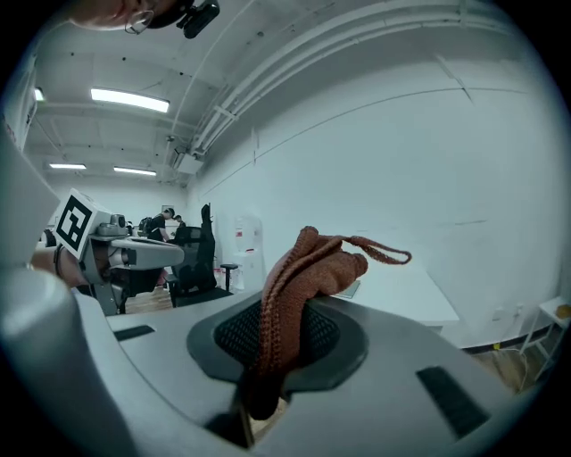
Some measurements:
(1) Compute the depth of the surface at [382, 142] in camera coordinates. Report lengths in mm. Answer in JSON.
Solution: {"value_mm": 848}
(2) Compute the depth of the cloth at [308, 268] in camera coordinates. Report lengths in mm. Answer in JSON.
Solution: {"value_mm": 84}
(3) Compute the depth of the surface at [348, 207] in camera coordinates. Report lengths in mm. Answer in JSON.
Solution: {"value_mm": 1050}
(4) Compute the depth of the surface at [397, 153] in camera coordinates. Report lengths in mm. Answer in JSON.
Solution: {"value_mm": 781}
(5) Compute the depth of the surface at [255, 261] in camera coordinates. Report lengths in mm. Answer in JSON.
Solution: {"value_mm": 1625}
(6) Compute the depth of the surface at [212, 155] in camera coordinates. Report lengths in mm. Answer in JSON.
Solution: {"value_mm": 3079}
